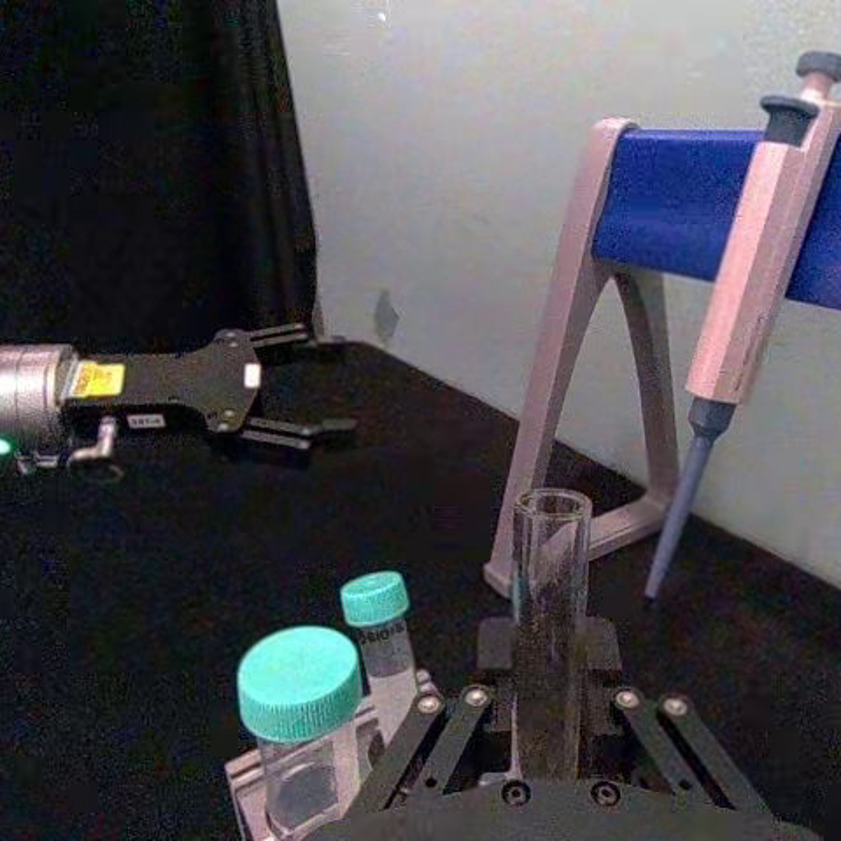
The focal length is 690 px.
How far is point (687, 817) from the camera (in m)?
0.097
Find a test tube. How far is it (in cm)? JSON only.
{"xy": [547, 726], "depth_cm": 14.4}
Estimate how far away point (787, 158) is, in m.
0.254
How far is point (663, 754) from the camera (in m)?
0.121
